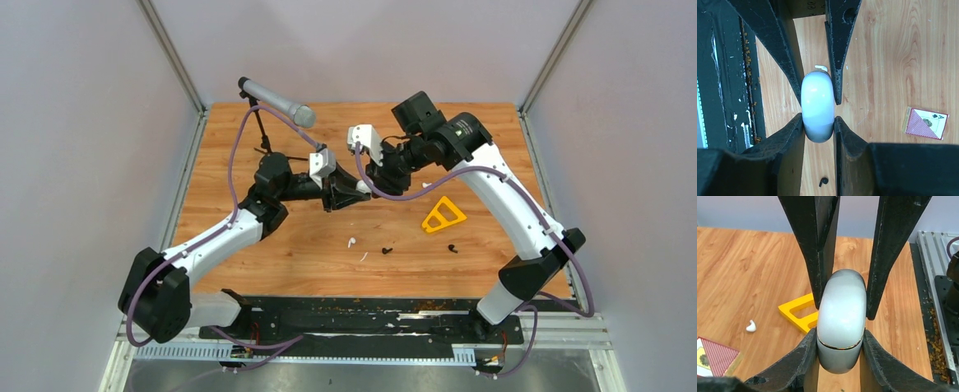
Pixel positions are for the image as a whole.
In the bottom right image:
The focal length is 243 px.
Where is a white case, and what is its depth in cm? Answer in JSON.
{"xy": [841, 319], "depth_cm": 10.9}
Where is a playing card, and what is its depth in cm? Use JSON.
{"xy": [706, 356], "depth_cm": 41.2}
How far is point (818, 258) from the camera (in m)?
0.117
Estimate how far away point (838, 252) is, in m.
0.660
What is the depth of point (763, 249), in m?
0.657
